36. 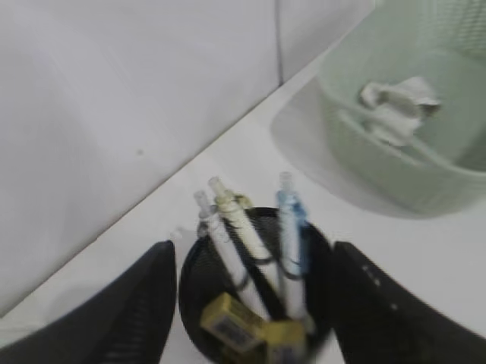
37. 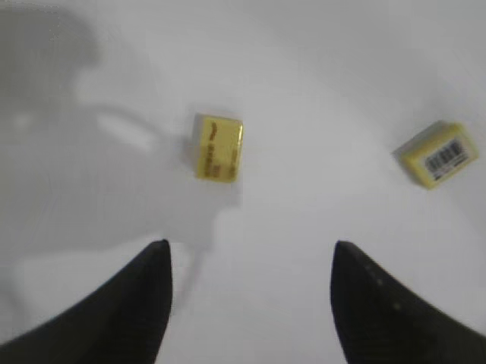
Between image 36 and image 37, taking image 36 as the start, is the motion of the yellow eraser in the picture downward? No
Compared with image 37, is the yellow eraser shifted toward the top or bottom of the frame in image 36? Bottom
